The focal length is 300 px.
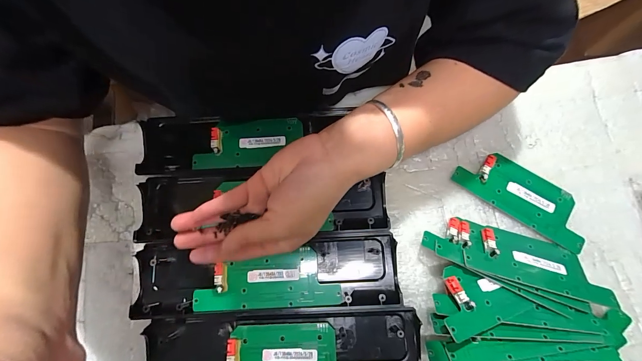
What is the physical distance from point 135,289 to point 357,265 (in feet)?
0.73

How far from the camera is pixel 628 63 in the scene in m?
0.35

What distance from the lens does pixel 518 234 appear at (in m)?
0.29

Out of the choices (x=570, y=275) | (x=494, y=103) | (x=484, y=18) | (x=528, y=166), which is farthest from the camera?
(x=528, y=166)

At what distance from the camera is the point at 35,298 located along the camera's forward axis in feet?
0.50

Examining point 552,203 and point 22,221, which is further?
point 552,203

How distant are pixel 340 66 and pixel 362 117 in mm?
41

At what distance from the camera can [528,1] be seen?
0.21m

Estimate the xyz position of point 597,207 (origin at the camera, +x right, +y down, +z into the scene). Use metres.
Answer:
(0.281, 0.028, 0.305)

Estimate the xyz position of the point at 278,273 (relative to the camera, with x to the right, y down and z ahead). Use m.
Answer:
(-0.040, 0.089, 0.287)

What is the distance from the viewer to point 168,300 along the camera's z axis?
290mm

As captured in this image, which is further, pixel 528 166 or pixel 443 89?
pixel 528 166

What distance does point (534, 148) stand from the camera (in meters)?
0.32

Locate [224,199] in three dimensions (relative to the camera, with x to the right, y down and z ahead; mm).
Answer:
(-79, 15, 245)

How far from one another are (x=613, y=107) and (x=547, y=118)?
0.08 meters

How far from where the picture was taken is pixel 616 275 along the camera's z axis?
0.29 metres

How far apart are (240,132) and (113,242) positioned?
17.1cm

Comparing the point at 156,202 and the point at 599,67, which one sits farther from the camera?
the point at 599,67

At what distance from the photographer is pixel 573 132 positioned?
1.071ft

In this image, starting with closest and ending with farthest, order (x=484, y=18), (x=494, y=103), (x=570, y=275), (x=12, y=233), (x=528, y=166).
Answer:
1. (x=12, y=233)
2. (x=484, y=18)
3. (x=494, y=103)
4. (x=570, y=275)
5. (x=528, y=166)

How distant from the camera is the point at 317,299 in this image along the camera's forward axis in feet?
0.92

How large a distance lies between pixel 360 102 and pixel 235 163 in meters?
0.15

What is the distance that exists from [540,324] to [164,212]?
14.31 inches
